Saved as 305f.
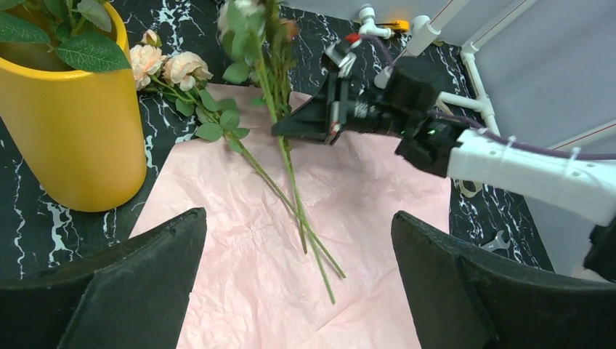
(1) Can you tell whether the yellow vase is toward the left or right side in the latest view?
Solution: Left
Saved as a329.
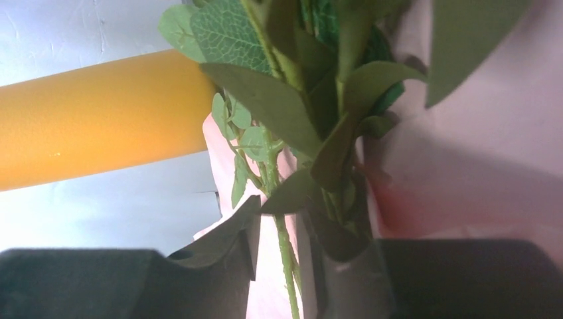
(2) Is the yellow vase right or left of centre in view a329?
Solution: Left
